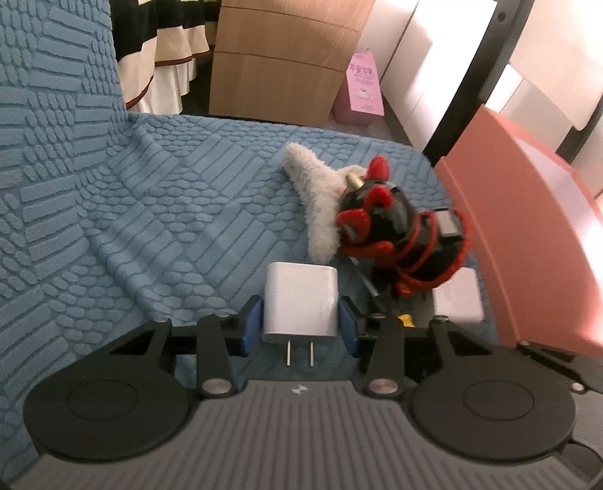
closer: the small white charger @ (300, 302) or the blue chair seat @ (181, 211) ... The small white charger
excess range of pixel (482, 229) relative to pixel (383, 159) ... 0.060 m
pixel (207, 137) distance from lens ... 0.279 m
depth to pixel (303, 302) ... 0.131 m
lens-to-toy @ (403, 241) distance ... 0.182 m
